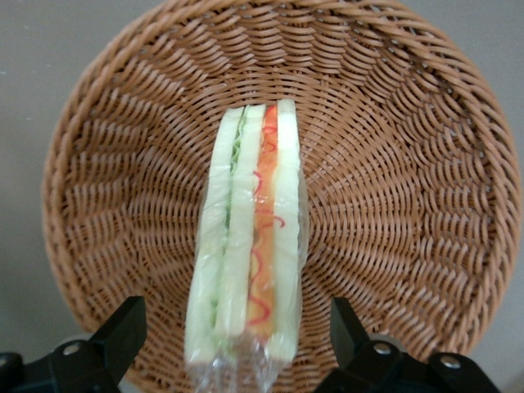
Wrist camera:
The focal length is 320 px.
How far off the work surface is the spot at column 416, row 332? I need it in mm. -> 38 millimetres
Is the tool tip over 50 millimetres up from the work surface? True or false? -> true
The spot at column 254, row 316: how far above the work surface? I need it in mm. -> 119 millimetres
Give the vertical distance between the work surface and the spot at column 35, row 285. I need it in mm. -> 0 millimetres
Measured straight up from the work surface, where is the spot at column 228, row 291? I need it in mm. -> 115 millimetres
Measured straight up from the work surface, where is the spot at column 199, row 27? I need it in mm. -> 45 millimetres
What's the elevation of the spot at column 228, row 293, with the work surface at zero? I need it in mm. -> 116 millimetres
